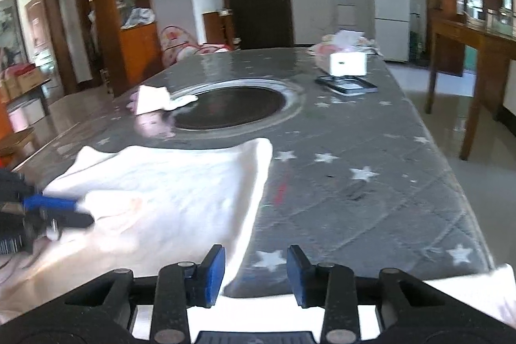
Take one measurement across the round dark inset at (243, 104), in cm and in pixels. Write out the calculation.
Physical size ≈ 20.2 cm
Endpoints: (176, 114), (285, 99)
Size in pixels = √((285 − 176)² + (114 − 99)²) = 110 px
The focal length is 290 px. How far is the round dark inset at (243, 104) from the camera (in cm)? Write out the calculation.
Depth = focal length × physical size / size in pixels = 290 × 20.2 / 110 = 53.3 cm
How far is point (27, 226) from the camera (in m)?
0.147
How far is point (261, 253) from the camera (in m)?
0.226
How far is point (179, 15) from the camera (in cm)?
333.4
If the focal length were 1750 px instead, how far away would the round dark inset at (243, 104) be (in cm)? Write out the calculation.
Depth = focal length × physical size / size in pixels = 1750 × 20.2 / 110 = 321.4 cm
